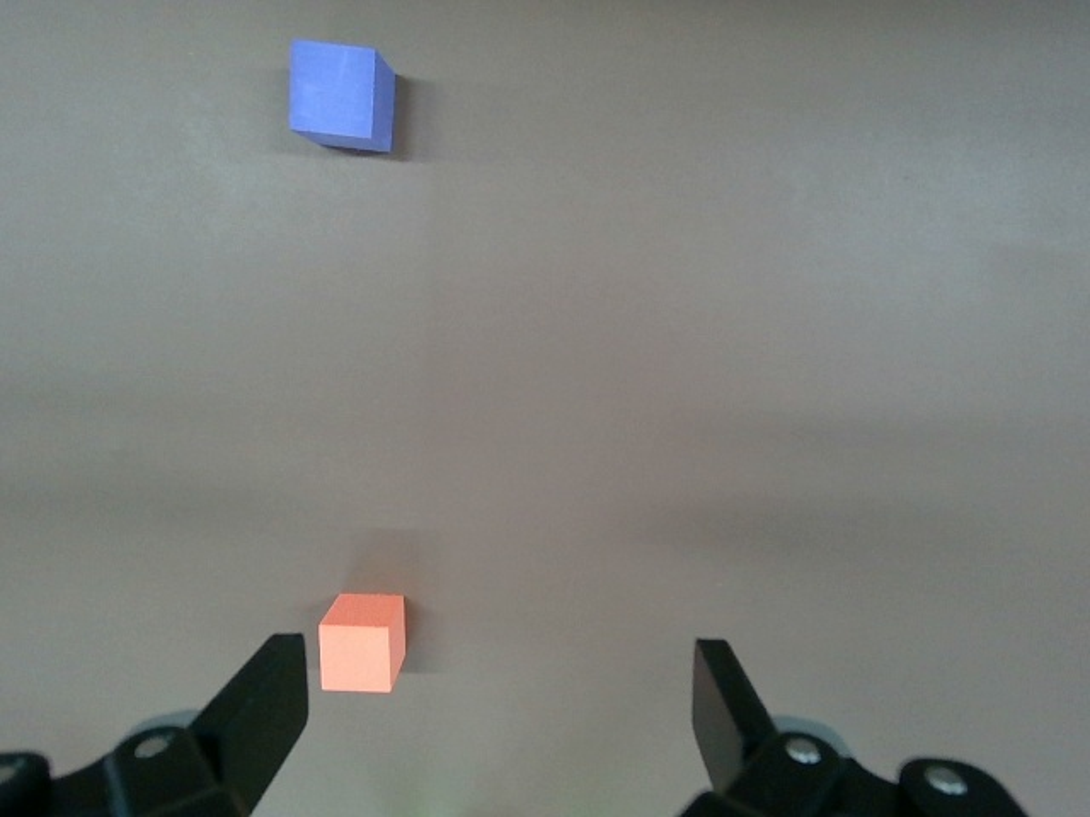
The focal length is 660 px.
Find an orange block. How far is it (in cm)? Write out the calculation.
Location: (361, 642)
Edges: (362, 594), (362, 691)
Apparent size = 691 − 594 = 97 px
True size ≈ 8.3 cm
Depth = focal length × true size ÷ apparent size = 660 × 8.3 ÷ 97 = 56.5 cm
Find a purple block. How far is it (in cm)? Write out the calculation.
Location: (344, 94)
Edges: (289, 91), (395, 103)
Apparent size = √((395 − 289)² + (103 − 91)²) = 107 px
True size ≈ 7.8 cm
Depth = focal length × true size ÷ apparent size = 660 × 7.8 ÷ 107 = 48.1 cm
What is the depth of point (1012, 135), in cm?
52.8
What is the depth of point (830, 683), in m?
0.635
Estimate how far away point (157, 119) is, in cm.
52.2
